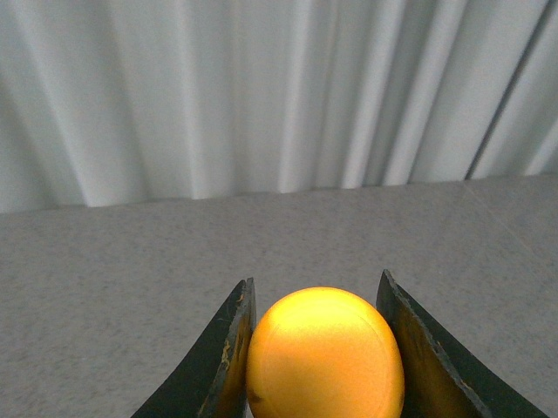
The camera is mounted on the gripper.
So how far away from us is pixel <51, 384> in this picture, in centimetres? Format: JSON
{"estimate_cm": 32.3}

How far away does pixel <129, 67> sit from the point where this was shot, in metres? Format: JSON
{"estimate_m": 0.447}

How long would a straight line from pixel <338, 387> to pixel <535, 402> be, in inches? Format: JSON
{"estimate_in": 14.9}

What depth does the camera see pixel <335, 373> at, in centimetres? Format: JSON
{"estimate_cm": 7.6}

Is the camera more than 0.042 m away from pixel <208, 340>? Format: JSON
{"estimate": true}

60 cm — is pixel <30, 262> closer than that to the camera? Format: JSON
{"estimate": true}

